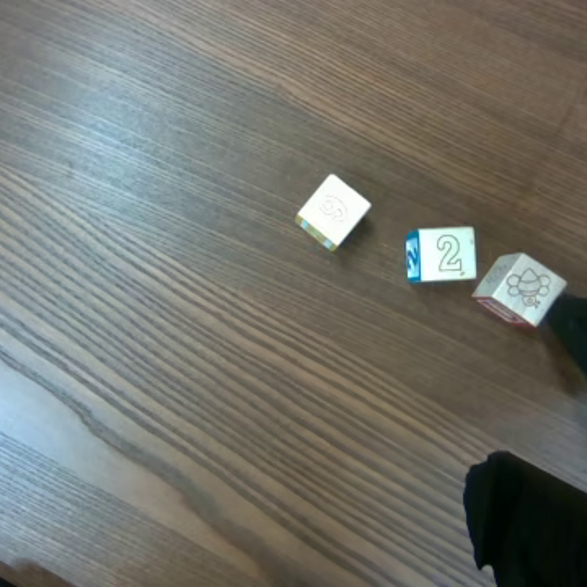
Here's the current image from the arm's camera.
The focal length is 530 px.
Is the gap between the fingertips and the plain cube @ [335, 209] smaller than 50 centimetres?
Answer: yes
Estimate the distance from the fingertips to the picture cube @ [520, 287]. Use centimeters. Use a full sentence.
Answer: The separation between the fingertips and the picture cube @ [520, 287] measures 25 centimetres.
